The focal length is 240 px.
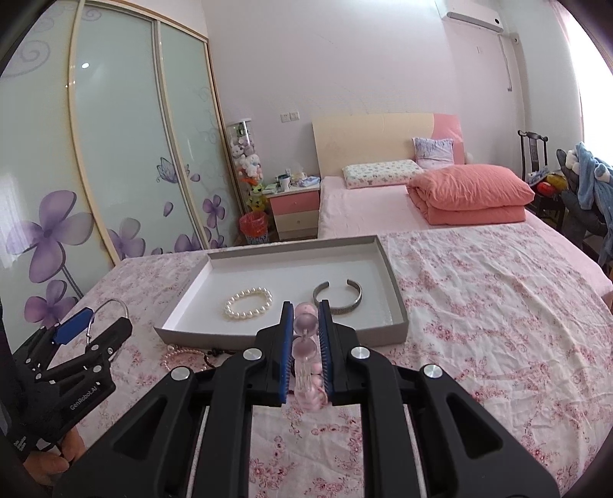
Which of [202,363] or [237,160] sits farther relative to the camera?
[237,160]

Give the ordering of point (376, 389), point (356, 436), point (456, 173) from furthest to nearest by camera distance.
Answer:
point (456, 173) > point (356, 436) > point (376, 389)

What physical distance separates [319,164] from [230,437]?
2246 millimetres

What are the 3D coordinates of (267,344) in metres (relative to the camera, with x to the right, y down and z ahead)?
(-0.015, 0.037, 0.086)

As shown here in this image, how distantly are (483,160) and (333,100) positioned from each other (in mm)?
1767

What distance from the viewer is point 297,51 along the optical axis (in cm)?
166.7

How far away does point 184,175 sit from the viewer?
1.49m

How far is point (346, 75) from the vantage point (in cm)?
175.9

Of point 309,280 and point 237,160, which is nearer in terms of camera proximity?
point 309,280

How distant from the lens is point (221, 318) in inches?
12.71

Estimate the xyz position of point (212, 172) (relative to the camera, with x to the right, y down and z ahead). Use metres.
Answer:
(-0.834, -0.677, 1.908)

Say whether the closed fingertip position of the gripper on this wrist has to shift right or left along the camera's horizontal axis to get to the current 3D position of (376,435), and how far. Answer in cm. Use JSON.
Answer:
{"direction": "right", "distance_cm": 1.6}

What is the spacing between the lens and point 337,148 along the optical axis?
205.1 cm

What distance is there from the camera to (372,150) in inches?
79.41

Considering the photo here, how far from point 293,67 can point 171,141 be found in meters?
1.34

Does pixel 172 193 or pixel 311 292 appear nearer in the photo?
pixel 311 292

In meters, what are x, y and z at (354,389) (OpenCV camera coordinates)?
(0.015, 0.044, 0.064)

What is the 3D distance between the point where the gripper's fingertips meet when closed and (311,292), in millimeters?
216

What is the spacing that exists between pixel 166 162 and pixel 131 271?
1.13 metres

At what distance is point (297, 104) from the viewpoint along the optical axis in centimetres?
195.0

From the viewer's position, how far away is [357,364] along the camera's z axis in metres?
0.07

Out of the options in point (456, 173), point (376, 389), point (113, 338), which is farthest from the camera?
point (456, 173)

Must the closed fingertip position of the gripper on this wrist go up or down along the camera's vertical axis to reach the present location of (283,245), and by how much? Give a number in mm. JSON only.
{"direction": "up", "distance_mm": 42}

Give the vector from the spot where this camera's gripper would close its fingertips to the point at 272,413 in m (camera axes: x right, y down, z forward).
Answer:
(-0.034, 0.124, 0.059)

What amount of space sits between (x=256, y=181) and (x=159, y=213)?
1.09 meters

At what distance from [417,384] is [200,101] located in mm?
2327

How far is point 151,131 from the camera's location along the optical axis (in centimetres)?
115.5
